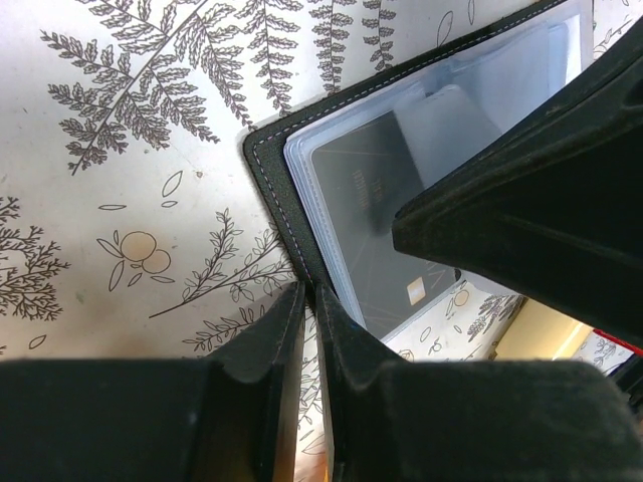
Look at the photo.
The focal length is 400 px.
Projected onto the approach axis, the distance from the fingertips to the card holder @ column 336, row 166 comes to 20 mm.
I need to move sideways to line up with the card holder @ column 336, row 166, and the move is 9 mm right.
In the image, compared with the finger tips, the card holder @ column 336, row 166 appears higher.
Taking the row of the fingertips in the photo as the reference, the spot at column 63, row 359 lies below it.
